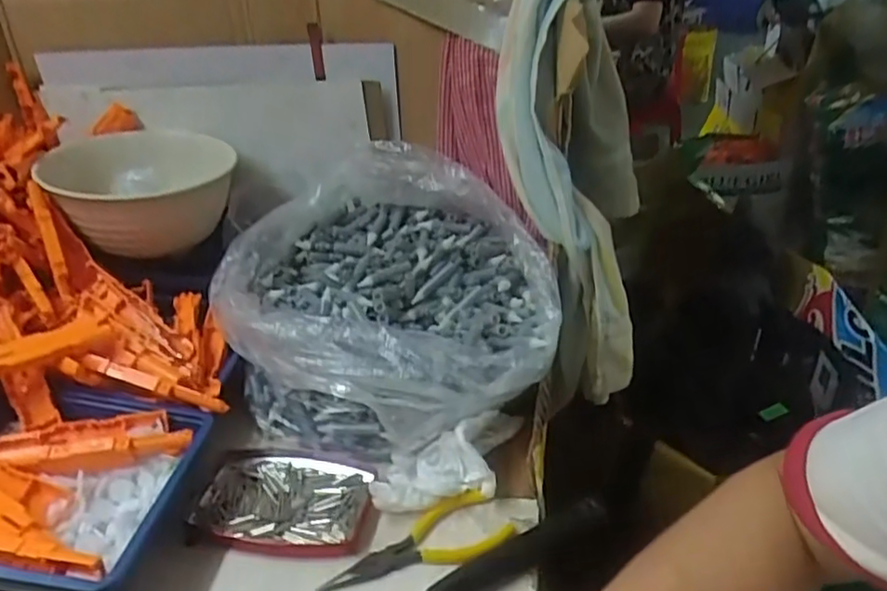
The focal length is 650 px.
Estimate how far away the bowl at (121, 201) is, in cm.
63.3
